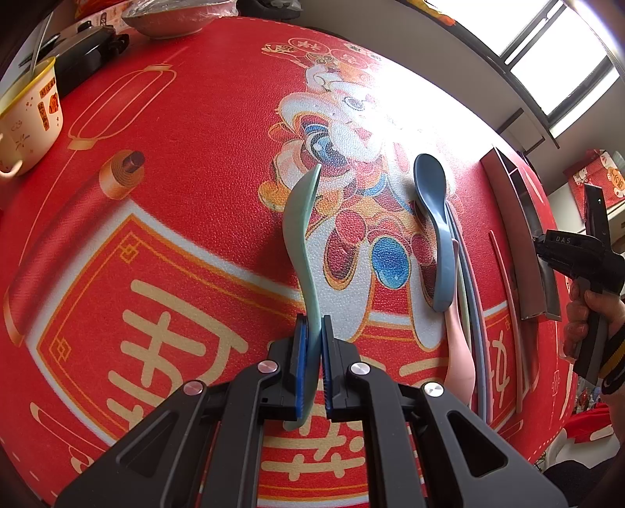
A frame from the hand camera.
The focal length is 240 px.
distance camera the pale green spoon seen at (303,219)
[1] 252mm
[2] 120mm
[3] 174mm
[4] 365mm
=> [2] 120mm
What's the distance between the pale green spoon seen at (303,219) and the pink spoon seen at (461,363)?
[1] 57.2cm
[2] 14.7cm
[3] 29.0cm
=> [2] 14.7cm
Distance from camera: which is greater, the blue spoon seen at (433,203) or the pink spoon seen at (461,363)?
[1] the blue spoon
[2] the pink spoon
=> [1] the blue spoon
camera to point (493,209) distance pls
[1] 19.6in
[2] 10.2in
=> [2] 10.2in
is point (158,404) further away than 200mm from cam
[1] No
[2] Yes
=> [1] No
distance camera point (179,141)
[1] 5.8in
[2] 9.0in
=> [1] 5.8in
